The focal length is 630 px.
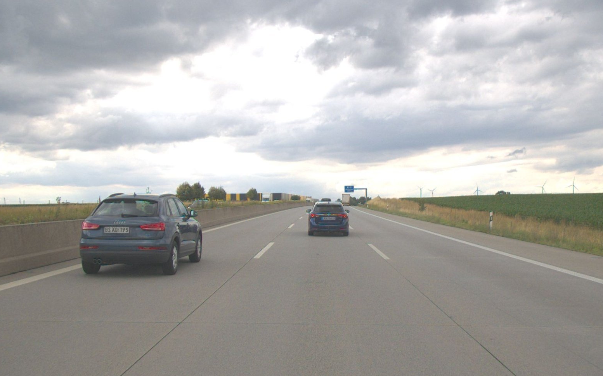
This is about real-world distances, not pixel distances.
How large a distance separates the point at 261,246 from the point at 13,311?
11.7 m

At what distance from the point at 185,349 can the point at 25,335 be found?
2.04 metres

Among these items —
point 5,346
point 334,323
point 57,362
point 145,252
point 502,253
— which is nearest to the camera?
point 57,362

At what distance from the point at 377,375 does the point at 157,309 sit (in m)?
4.18

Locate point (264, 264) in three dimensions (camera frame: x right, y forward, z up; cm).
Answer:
(-86, 1490, -173)

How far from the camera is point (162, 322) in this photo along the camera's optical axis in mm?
7835

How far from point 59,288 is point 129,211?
70.3 inches

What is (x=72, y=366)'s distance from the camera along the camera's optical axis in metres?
5.70

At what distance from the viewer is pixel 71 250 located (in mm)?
9853

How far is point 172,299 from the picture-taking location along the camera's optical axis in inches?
378

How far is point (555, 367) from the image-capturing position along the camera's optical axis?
5.72 meters

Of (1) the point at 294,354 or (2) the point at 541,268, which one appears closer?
(1) the point at 294,354

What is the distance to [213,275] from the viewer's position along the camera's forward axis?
12.6 metres

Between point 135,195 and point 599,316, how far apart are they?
7458 millimetres

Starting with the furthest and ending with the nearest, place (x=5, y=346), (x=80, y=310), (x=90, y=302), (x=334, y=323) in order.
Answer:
(x=90, y=302)
(x=80, y=310)
(x=334, y=323)
(x=5, y=346)

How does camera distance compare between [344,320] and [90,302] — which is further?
[90,302]

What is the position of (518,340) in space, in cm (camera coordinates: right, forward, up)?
(240, 683, -162)

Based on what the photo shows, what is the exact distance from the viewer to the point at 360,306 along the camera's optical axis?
896 centimetres

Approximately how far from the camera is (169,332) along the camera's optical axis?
7.28m

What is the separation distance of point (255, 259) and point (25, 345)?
9.65 meters

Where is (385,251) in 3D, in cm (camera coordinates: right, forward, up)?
(263, 1937, -188)

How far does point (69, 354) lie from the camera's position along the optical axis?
6.23 meters

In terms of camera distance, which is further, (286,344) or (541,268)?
(541,268)
